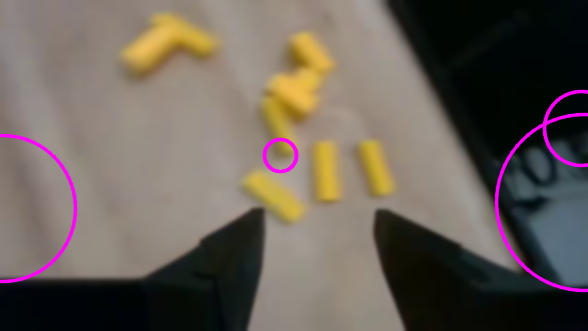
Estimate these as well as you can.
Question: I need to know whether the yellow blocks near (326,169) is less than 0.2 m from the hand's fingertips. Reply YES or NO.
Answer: NO

